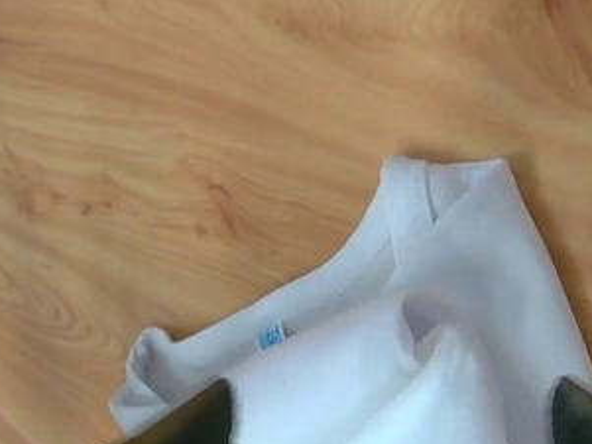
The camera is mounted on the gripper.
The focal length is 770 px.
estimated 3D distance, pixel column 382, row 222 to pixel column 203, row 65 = 10.8 cm
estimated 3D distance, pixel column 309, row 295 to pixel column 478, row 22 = 11.2 cm
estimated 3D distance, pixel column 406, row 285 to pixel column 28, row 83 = 28.3 cm
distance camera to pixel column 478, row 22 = 20.8 cm
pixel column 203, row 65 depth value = 30.5 cm
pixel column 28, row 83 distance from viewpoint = 42.1 cm
